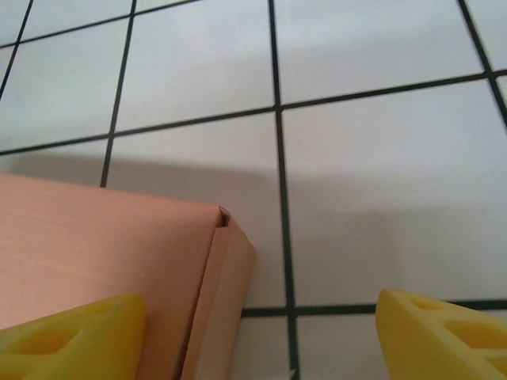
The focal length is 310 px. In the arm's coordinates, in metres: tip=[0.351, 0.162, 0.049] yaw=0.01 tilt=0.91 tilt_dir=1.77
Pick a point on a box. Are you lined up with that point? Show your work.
Box: pixel (80, 245)
Where the gripper would land if lowered vertically: (282, 315)
Gap right in the image ≈ -0.064 m
Gap up in the image ≈ 0.022 m
Image right, in the arm's axes = (cos(yaw), sin(yaw)) = (cos(0.01), sin(0.01)) = (1.000, 0.010)
Image up, in the arm's axes = (-sin(yaw), cos(yaw)) = (-0.010, 1.000)
Move = gap right × image right + gap up × image up = -0.064 × (1.000, 0.010) + 0.022 × (-0.010, 1.000) = (-0.064, 0.021) m
New position = tip + move = (0.351, 0.162) + (-0.064, 0.021) = (0.287, 0.183) m
Length of the move = √((-0.064)² + 0.021²) = 0.067 m
Lined up (within 0.02 m)? 0.067 ≥ 0.02, so no
